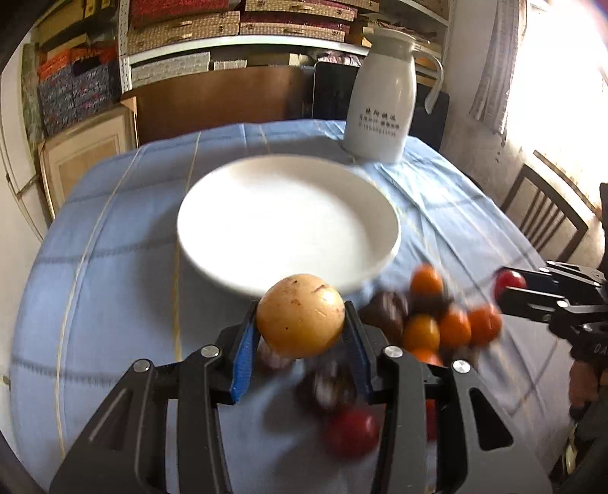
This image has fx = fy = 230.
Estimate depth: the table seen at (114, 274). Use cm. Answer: ~21.1 centimetres.
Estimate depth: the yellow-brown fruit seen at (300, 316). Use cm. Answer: ~9.4 centimetres.
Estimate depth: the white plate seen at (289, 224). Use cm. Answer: ~28.2 centimetres.
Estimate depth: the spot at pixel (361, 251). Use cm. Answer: ~25.6 centimetres.
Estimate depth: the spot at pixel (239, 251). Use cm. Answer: ~24.4 centimetres.
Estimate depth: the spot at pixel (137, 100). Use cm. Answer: ~71.6 centimetres.
